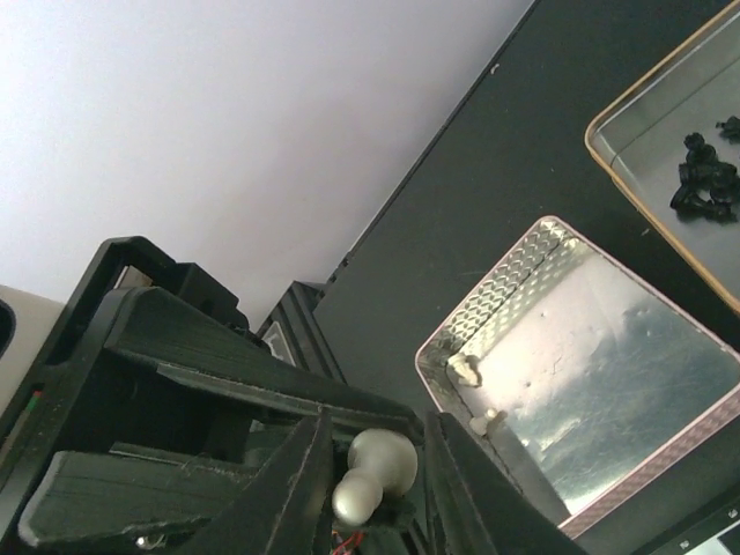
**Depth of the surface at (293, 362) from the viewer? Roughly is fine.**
61 centimeters from the camera.

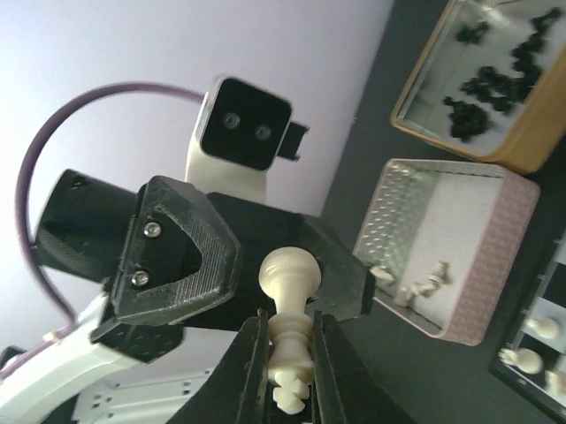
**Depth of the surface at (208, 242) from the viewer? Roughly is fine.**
12 centimeters from the camera.

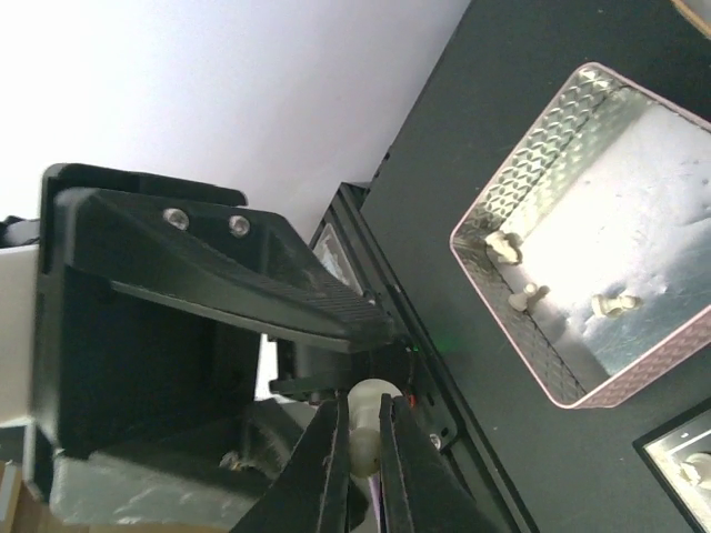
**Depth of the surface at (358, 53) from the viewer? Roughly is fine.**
54 centimeters from the camera.

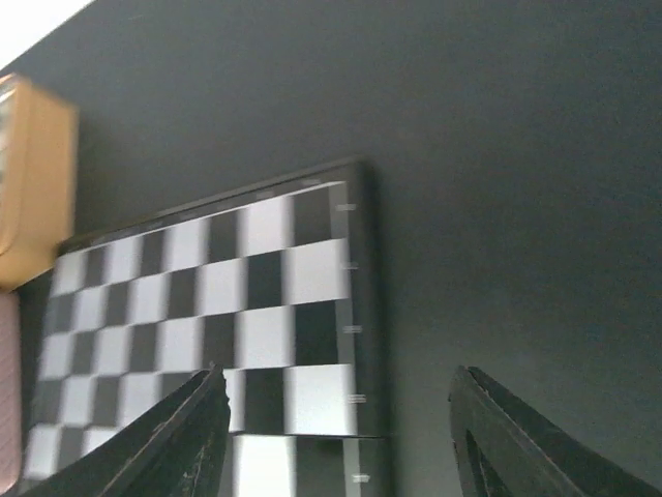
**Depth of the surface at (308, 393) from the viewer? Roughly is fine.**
20 centimeters from the camera.

